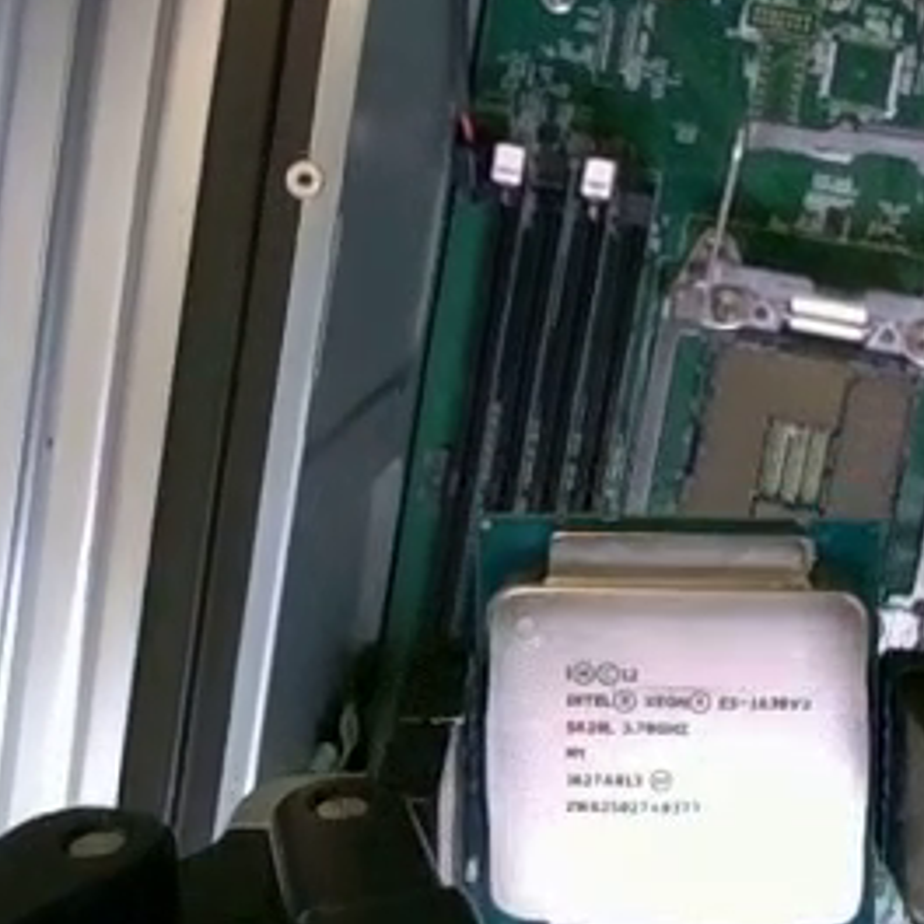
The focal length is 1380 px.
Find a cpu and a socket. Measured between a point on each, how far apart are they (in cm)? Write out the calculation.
Cpu: at (673, 757), depth ≈ 13.8 cm
Socket: at (806, 428), depth ≈ 32.2 cm
Offset in the image plane ≈ 4.7 cm
Depth offset = 32.2 - 13.8 = 18.4 cm
Straight-line distance = sqrt(offset in the image plane^2 + depth offset^2) = sqrt(4.7^2 + 18.4^2) = 19.0 cm
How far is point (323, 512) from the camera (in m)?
0.259
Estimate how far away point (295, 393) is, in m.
0.181
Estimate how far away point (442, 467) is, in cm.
33.5
